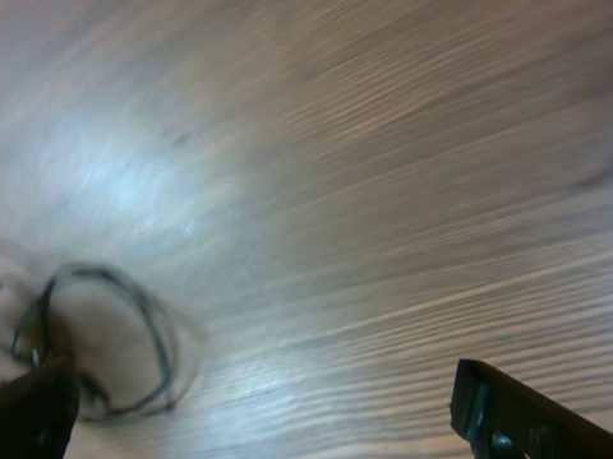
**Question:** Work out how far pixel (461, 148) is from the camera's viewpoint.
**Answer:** Approximately 25.5 cm.

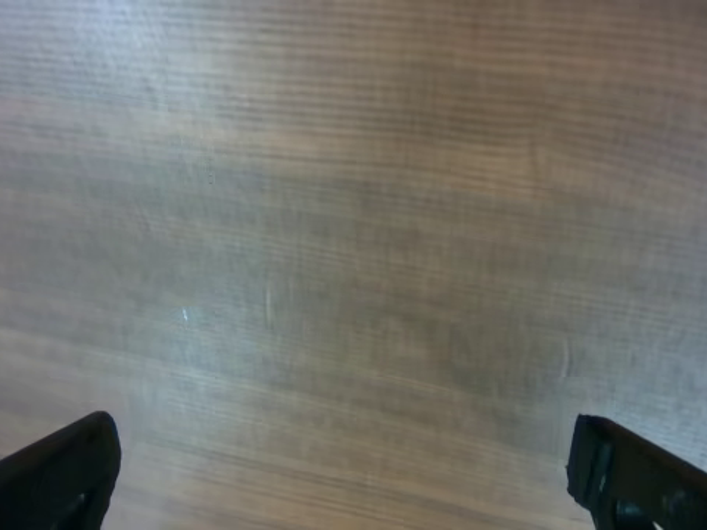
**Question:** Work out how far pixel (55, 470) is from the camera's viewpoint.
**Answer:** Approximately 7.5 cm.

